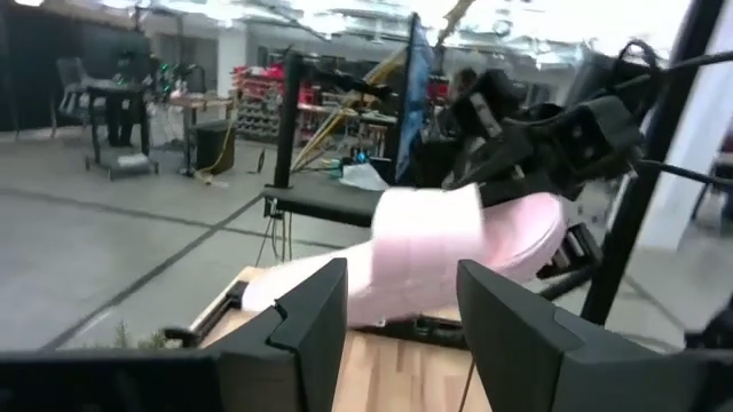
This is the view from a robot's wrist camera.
What distance is the spot at pixel 520,393 from the camera at? Use a full sentence. -> From the lens, the spot at pixel 520,393 is about 2.8 inches away.
Do you think the spot at pixel 459,102 or the spot at pixel 690,81 is closer to the camera? Use a full sentence. -> The spot at pixel 459,102 and the spot at pixel 690,81 differ in depth, and the closer of them is the spot at pixel 459,102.
What's the depth of the spot at pixel 615,81 in this frame? Use a full sentence. -> From where the picture was taken, the spot at pixel 615,81 is about 12.5 inches away.
Compare the spot at pixel 162,287 with the spot at pixel 136,235: which one is closer to the camera? Use a full sentence. -> When the spot at pixel 162,287 and the spot at pixel 136,235 are compared by distance to the camera, the closer is the spot at pixel 162,287.
Estimate how far from the lens the spot at pixel 57,278 is. Tell me briefly. -> The depth of the spot at pixel 57,278 is 88.1 inches.
What's the straight distance from the spot at pixel 520,393 over to the spot at pixel 690,81? Use a full sentence. -> The distance from the spot at pixel 520,393 to the spot at pixel 690,81 is 26.7 inches.
